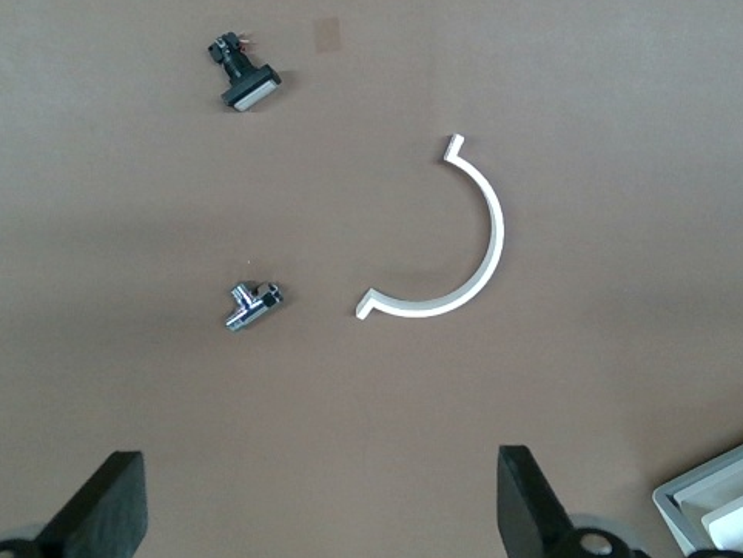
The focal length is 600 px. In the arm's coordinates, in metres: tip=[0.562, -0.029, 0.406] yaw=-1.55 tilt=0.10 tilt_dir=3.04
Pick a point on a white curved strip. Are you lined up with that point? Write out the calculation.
White curved strip: at (458, 298)
Spot straight below the gripper: (357, 218)
Gap right in the picture ≈ 0.095 m
Gap up in the picture ≈ -0.075 m
Picture right, in the arm's axes = (cos(yaw), sin(yaw)) = (cos(-1.55), sin(-1.55)) = (0.021, -1.000)
Picture up, in the arm's axes = (-sin(yaw), cos(yaw)) = (1.000, 0.021)
Move = gap right × picture right + gap up × picture up = 0.095 × (0.021, -1.000) + (-0.075) × (1.000, 0.021) = (-0.073, -0.097) m
Goal = tip + move = (0.562, -0.029) + (-0.073, -0.097) = (0.489, -0.126) m
Length of the move = √((-0.073)² + (-0.097)²) = 0.121 m
Lined up (within 0.02 m)? 0.121 ≥ 0.02, so no
